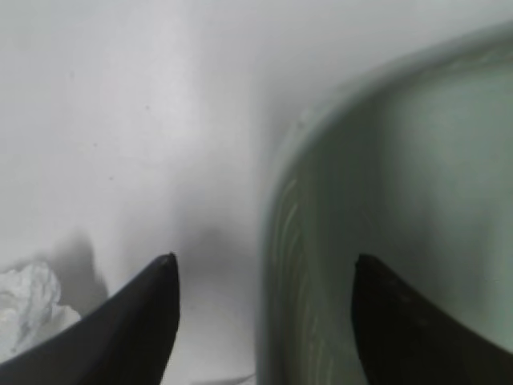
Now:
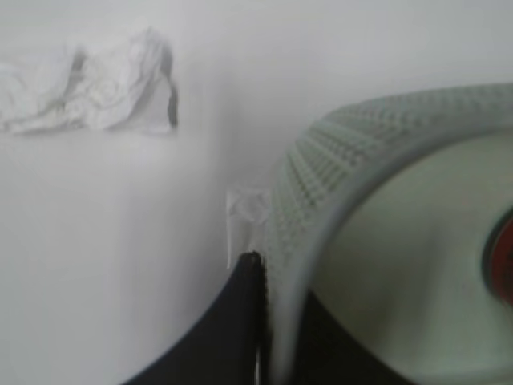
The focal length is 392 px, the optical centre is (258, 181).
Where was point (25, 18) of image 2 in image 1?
out of view
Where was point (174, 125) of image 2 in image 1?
hidden
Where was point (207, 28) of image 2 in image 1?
[126, 217]
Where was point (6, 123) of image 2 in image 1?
out of view
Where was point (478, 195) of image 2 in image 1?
out of view
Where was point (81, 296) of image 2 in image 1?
out of view
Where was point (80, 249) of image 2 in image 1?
out of view
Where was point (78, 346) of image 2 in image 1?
out of view
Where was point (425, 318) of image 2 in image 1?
out of view
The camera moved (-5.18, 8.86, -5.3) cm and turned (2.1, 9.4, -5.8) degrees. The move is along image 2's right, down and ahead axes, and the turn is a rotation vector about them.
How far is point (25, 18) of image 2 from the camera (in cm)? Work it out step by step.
Same point in image 1: out of view, so can't triangulate
Depth ≈ 18.4 cm
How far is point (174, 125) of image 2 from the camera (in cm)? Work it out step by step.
Same point in image 1: hidden, so can't triangulate
Depth ≈ 20.3 cm
